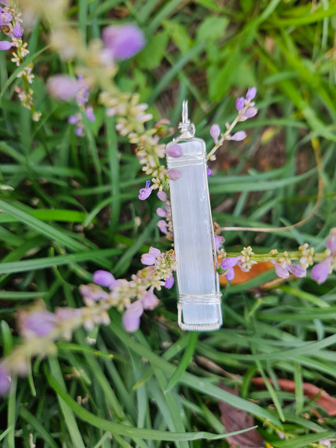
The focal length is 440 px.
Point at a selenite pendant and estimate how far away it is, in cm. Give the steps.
Pixel: (193, 235)
Opposite edges: (183, 103), (200, 329)
Apparent span = sqrt((200 - 183)^2 + (329 - 103)^2) = 227 px
Physical span ≈ 6.9 cm
Distance from the camera = focal length * physical span / apparent span = 440 * 6.9 / 227 = 13.4 cm
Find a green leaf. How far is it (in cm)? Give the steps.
Pixel: (130, 429)
Opposite edges: (51, 385), (249, 429)
Apparent span = sqrt((249 - 51)^2 + (429 - 385)^2) = 203 px
Physical span ≈ 6.8 cm
Distance from the camera = focal length * physical span / apparent span = 440 * 6.8 / 203 = 14.7 cm
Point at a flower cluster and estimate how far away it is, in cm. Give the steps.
Pixel: (282, 260)
Opposite edges: (217, 256), (335, 260)
Apparent span = sqrt((335 - 217)^2 + (260 - 256)^2) = 118 px
Physical span ≈ 3.1 cm
Distance from the camera = focal length * physical span / apparent span = 440 * 3.1 / 118 = 11.6 cm
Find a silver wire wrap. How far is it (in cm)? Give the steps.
Pixel: (185, 125)
Opposite edges: (185, 99), (185, 139)
Apparent span = 139 - 99 = 40 px
Physical span ≈ 1.2 cm
Distance from the camera = focal length * physical span / apparent span = 440 * 1.2 / 40 = 13.2 cm
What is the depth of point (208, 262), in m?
0.133
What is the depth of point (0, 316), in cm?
17.7
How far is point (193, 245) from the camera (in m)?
0.133
